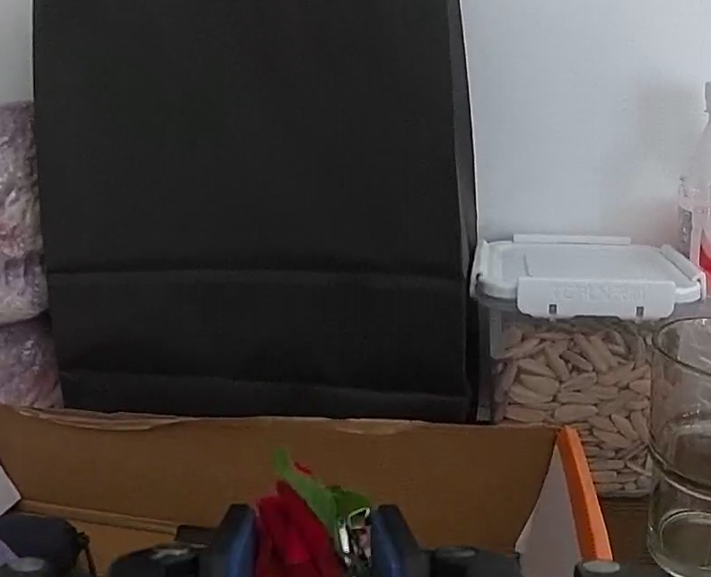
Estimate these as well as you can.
Quick one: depth of the point at [179, 258]? Give it in centimetres. Just the number. 36.2
Determine the distance from the point at [659, 298] to the point at [201, 401]. Give it in centimetres. Just the number. 25.5
Could you estimate how far the point at [201, 401] is from the camera? Give it in centimetres. Just the number. 37.7
The point at [173, 494] and the point at [313, 504]: which is further from the camera? point at [173, 494]
Say the depth of the point at [206, 431]. Give it in centimetres. Just the number. 30.5
